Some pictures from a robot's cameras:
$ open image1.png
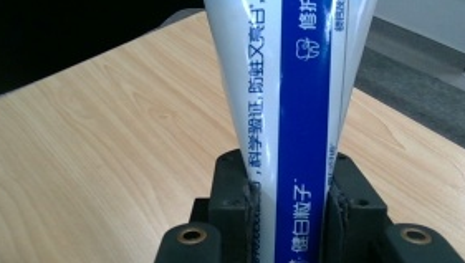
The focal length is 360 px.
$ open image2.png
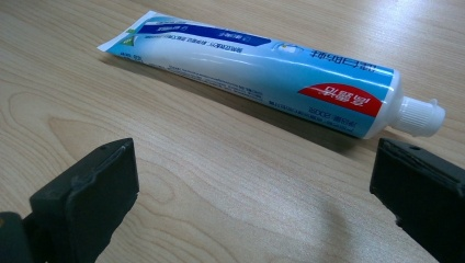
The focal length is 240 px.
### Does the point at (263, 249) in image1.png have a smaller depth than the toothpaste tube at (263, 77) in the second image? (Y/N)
Y.

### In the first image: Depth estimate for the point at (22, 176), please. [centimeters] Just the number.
36.2

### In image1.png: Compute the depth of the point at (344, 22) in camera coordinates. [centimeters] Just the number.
7.6

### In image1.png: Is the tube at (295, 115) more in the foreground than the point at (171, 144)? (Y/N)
Y.

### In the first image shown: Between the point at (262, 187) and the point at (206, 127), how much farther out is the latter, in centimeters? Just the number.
31.6

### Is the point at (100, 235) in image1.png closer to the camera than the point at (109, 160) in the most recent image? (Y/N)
N.

